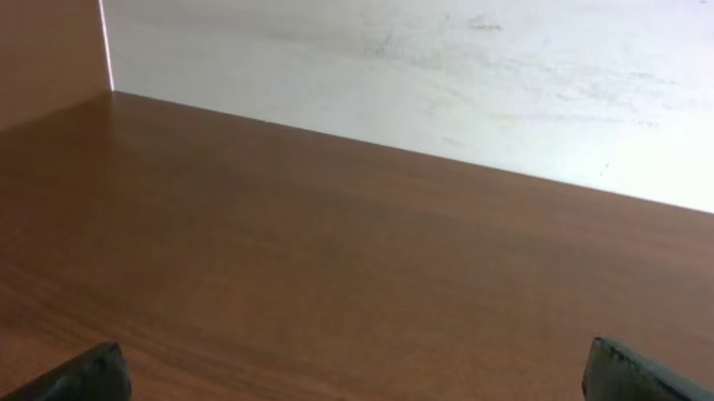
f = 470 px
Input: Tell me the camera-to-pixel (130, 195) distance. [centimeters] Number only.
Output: 47.0
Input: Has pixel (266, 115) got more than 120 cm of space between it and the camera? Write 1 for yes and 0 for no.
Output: 0
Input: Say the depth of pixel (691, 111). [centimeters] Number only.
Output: 52.9
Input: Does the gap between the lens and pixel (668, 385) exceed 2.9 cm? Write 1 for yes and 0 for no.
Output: 1
